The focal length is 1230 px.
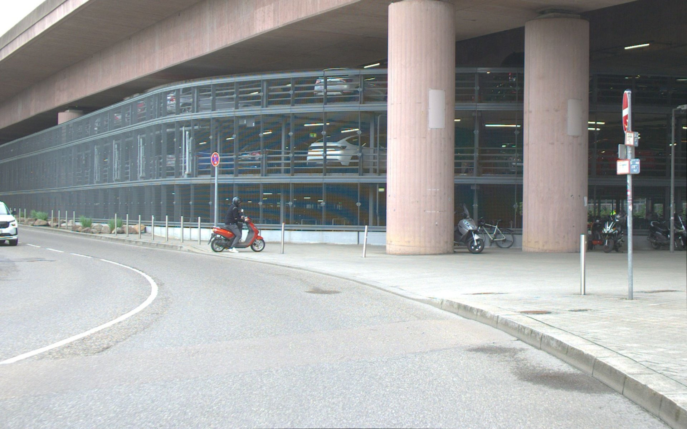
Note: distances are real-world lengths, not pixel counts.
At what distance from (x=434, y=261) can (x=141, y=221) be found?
28.0 metres

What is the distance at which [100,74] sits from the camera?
72622 millimetres

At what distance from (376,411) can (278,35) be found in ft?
123

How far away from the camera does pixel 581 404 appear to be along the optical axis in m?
9.34

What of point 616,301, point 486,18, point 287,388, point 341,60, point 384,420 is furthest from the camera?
point 341,60

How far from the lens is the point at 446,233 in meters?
35.5

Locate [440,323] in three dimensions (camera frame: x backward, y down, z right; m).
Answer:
(-15.86, 1.45, 1.28)

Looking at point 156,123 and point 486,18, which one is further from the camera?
point 156,123

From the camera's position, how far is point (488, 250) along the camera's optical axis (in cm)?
3652

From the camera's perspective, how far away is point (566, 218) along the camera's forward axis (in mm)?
37447

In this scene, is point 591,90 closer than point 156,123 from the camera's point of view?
Yes

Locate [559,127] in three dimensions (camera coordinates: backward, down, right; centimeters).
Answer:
(-3749, -253, 667)

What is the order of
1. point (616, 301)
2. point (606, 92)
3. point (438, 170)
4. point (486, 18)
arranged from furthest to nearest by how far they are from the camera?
point (606, 92)
point (486, 18)
point (438, 170)
point (616, 301)

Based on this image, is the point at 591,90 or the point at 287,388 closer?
the point at 287,388

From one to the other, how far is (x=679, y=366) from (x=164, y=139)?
1756 inches

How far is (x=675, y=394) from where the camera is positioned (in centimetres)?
883

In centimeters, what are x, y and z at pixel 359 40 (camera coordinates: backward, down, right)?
(-4641, -639, 70)

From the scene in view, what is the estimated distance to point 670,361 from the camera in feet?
35.1

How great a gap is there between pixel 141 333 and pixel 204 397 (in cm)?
496

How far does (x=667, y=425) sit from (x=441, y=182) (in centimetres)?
2706

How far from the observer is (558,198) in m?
37.5

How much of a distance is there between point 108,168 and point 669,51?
30.6 metres

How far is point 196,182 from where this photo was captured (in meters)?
50.3
